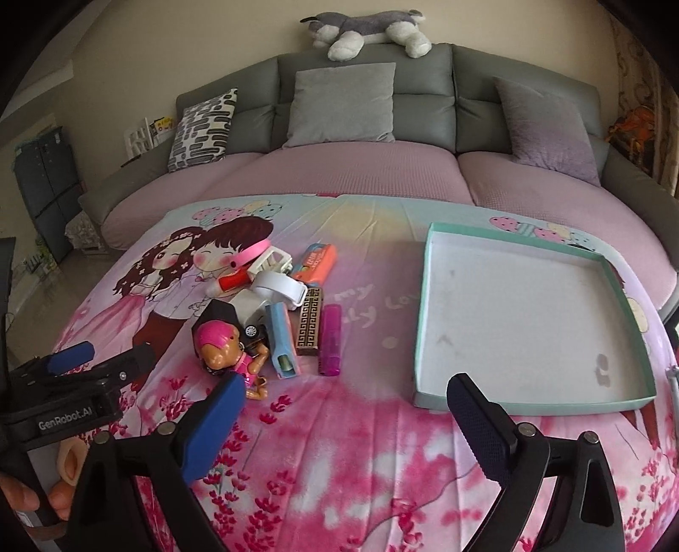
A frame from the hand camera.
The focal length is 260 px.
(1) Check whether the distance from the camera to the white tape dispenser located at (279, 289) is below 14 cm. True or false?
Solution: False.
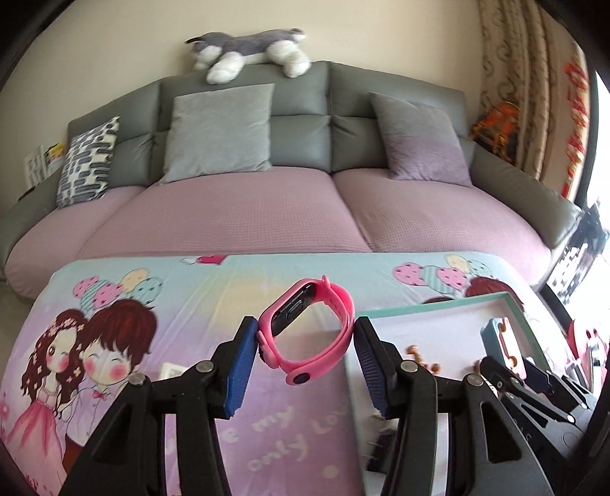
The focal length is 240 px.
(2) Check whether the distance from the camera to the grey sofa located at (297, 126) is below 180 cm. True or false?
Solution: True.
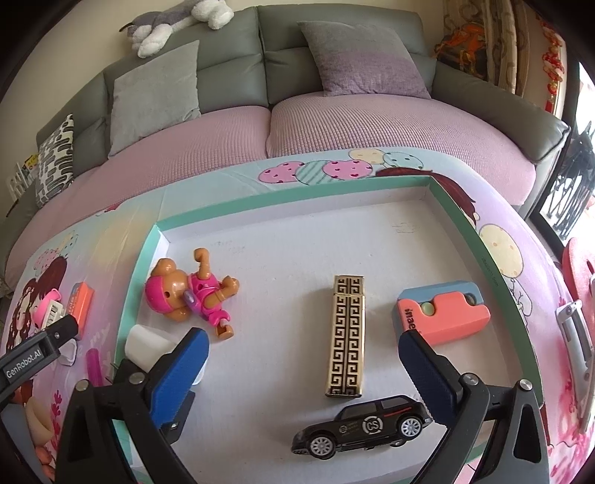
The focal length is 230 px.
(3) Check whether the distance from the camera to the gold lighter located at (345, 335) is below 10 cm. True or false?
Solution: False.
